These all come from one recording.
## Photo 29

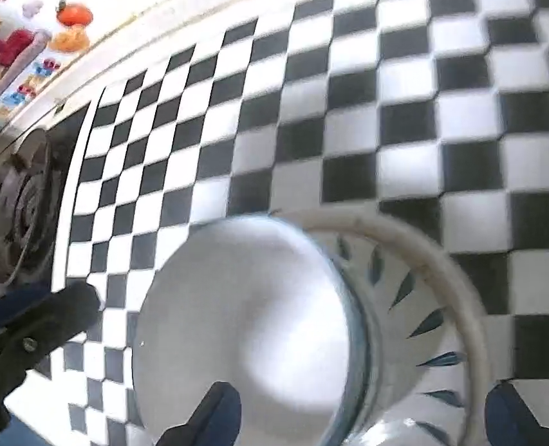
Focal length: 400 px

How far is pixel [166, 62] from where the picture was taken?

17.2 inches

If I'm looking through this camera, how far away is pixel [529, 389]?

6.8 inches

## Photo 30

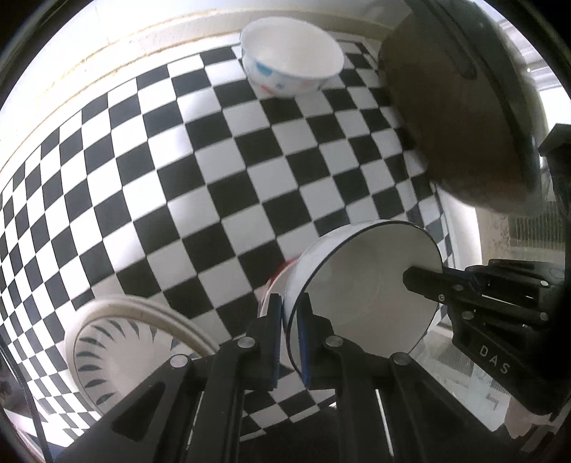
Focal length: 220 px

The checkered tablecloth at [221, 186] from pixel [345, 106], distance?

7.6 inches

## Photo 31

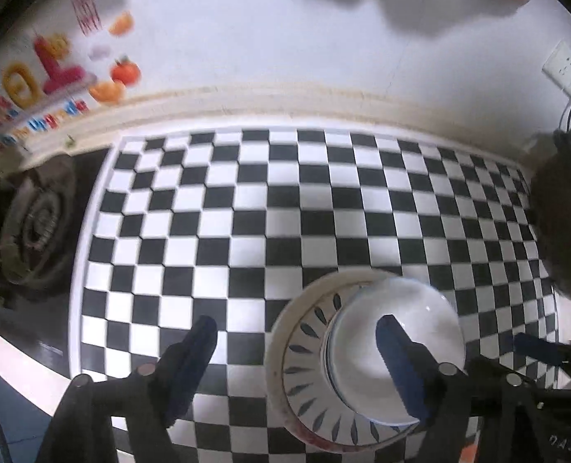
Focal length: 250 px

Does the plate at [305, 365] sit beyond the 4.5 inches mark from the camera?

Yep

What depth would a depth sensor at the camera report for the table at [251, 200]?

12.8 inches

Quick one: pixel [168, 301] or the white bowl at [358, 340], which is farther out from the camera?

Pixel [168, 301]

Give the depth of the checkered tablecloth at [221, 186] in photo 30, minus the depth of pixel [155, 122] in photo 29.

-7.9 inches

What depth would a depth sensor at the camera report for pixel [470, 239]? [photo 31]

12.1 inches

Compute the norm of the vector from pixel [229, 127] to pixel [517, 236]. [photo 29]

9.7 inches

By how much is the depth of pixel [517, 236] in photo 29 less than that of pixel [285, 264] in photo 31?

3.5 inches

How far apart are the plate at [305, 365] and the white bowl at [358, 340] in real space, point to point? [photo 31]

3.3 inches

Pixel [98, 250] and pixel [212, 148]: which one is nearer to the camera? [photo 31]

Pixel [98, 250]

